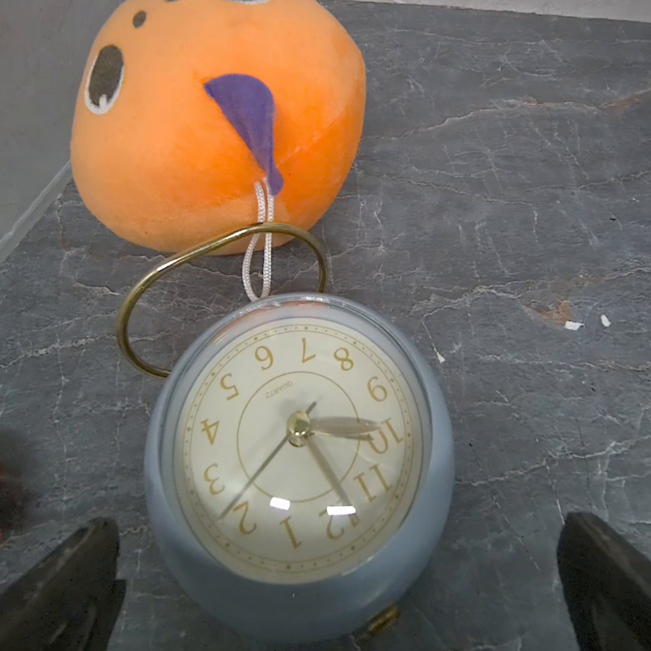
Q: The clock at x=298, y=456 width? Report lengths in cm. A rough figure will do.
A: About 8 cm across.
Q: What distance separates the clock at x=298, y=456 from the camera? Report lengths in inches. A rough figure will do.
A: Estimated at 5 in.
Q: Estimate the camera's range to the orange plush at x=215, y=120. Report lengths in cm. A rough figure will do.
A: The depth is 14 cm.
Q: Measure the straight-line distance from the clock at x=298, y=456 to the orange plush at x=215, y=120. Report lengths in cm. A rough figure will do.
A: I get 10 cm.
